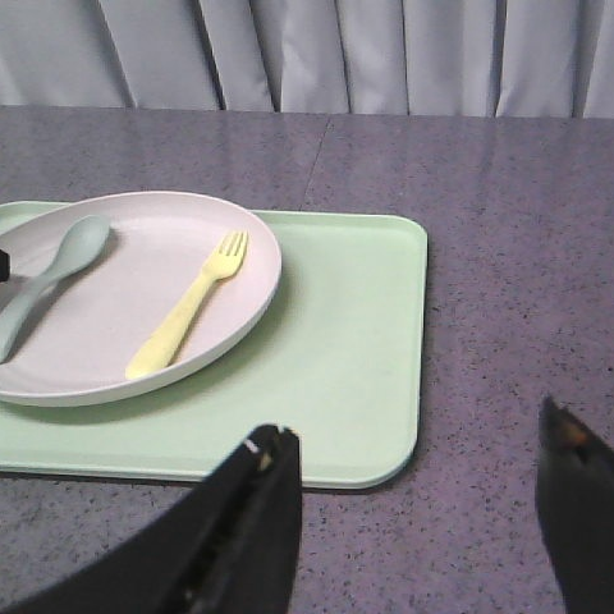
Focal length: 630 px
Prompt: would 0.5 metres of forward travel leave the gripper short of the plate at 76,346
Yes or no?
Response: no

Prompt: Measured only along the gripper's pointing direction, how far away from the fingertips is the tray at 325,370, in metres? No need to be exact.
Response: about 0.26 metres

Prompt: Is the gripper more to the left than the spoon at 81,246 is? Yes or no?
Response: no

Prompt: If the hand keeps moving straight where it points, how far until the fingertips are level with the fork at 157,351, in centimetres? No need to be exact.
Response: about 26 centimetres

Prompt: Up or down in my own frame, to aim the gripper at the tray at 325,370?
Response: down

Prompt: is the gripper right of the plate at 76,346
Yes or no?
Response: yes

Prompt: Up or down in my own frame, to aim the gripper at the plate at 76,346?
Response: down

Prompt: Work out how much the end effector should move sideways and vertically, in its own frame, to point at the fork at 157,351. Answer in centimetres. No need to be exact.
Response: left by 16 centimetres; down by 10 centimetres

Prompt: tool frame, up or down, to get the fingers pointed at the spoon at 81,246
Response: down

